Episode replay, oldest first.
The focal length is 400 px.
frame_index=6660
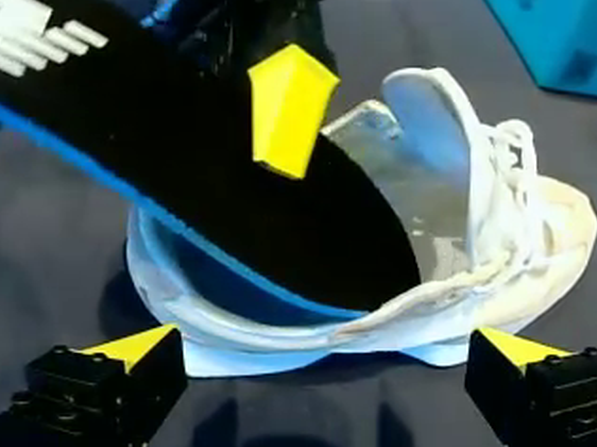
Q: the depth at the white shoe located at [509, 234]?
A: 159mm
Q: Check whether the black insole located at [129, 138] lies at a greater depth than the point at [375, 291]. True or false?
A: False
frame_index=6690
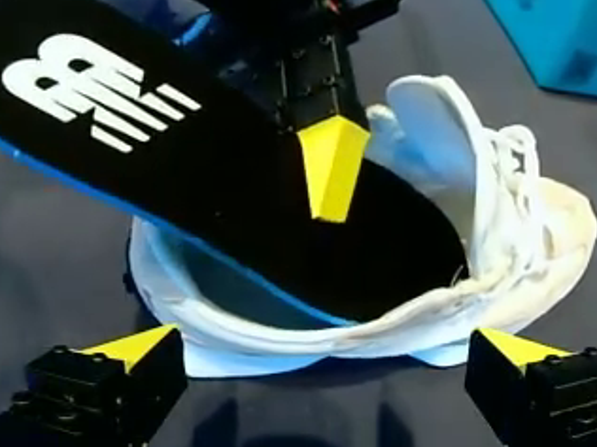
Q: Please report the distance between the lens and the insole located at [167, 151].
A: 109mm
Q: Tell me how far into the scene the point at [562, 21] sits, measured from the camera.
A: 295mm
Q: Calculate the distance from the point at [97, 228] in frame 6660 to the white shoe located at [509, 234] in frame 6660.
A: 266mm
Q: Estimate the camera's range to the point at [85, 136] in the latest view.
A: 91mm
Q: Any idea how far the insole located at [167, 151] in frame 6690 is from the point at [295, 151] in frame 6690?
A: 55mm
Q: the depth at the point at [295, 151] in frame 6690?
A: 150mm
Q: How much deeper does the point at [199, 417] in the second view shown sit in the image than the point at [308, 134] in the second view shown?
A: 60mm
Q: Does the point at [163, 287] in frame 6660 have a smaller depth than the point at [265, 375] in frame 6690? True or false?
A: True
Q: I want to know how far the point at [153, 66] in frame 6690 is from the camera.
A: 111mm
